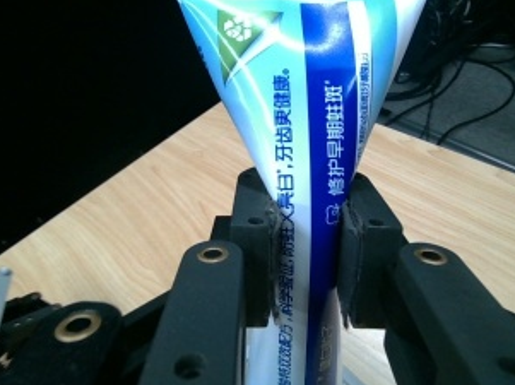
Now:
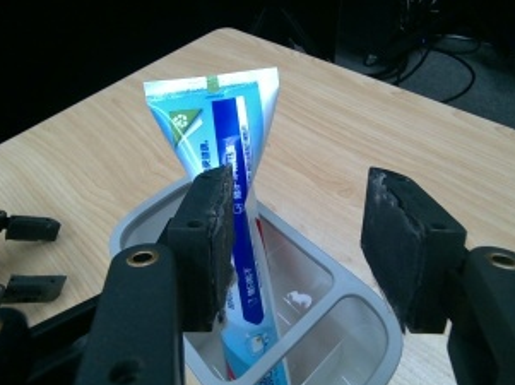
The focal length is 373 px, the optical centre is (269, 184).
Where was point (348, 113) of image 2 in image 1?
[384, 177]
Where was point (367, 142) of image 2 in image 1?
[405, 212]
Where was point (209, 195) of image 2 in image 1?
on the gripper
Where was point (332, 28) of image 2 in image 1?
hidden
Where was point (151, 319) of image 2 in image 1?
on the gripper
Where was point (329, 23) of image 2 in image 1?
hidden
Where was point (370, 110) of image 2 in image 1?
[407, 173]
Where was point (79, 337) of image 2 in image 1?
on the gripper
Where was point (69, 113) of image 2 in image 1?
[112, 184]
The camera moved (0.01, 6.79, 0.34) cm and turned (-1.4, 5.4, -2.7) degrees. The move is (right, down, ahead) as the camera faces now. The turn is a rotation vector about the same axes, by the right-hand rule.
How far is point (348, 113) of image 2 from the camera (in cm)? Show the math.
In image 1: (384, 177)
Lens distortion: small
Corrected for the turn = (384, 177) rotated by (1.4, -5.4, 2.7) degrees = (347, 173)
Shift in y = 173 - 113 = 60 px
Pixels from centre = 173 - 184 = -11 px
Depth = (focal length * move down - pixels from centre * move ahead) / shift = (373 * 6.79 - (-11) * 0.34) / 60 = (2532.67 - (-3.74)) / 60 = 2536.41 / 60 = 42.3 cm
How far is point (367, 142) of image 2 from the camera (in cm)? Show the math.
In image 1: (405, 212)
Lens distortion: small
Corrected for the turn = (405, 212) rotated by (1.4, -5.4, 2.7) degrees = (365, 208)
Shift in y = 208 - 142 = 66 px
Pixels from centre = 208 - 184 = 24 px
Depth = (focal length * move down - pixels from centre * move ahead) / shift = (373 * 6.79 - 24 * 0.34) / 66 = (2532.67 - 8.16) / 66 = 2524.51 / 66 = 38.3 cm
